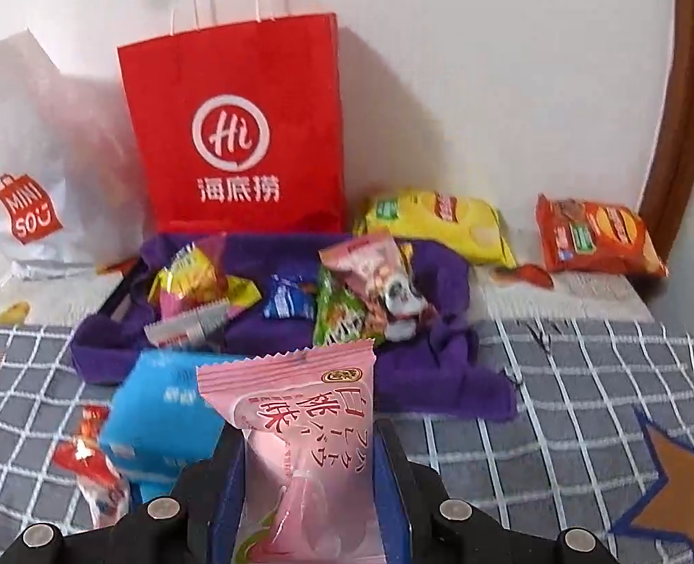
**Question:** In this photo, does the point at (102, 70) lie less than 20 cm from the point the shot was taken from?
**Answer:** No

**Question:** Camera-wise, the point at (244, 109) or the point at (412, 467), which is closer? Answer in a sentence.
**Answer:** Pretty sure it's the point at (412, 467).

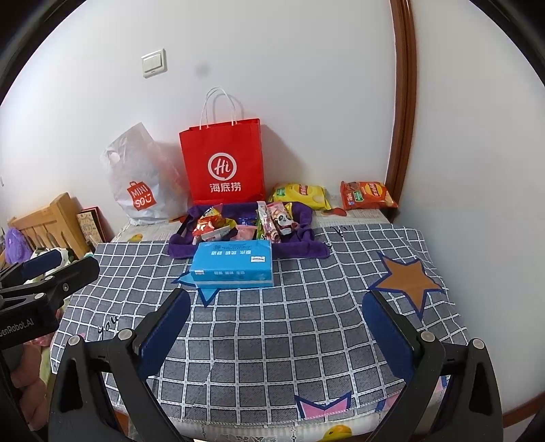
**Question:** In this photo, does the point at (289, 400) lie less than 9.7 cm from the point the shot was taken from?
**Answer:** No

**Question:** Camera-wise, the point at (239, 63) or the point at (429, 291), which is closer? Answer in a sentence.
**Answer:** Pretty sure it's the point at (429, 291).

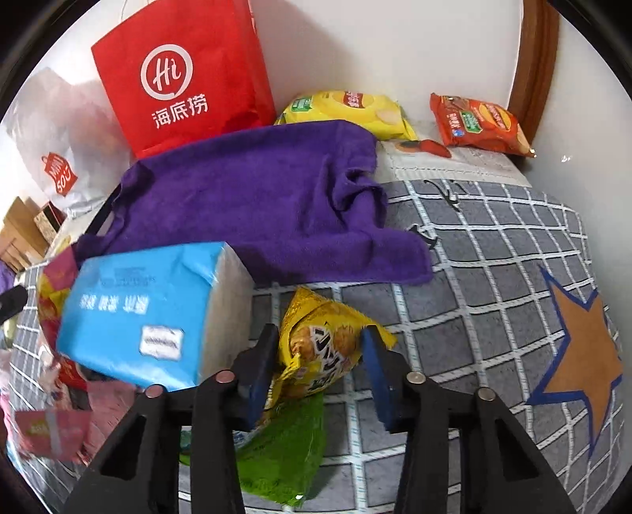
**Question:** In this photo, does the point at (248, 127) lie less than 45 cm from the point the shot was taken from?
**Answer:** Yes

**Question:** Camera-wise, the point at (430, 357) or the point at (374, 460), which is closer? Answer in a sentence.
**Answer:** Pretty sure it's the point at (374, 460).

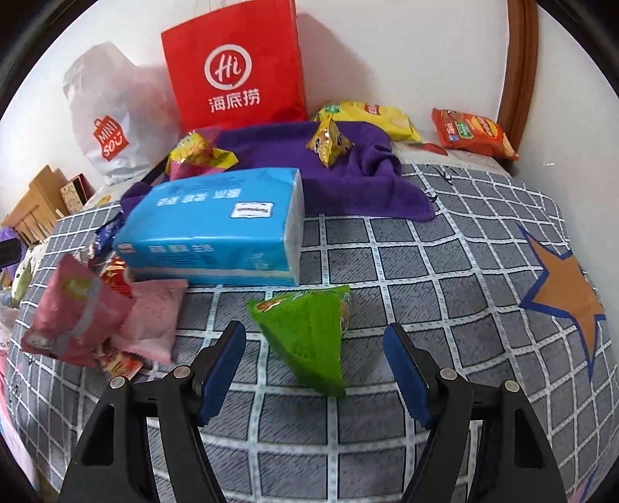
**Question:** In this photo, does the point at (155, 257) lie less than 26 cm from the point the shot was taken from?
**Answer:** Yes

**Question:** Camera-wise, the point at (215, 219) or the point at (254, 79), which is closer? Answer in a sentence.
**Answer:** Pretty sure it's the point at (215, 219).

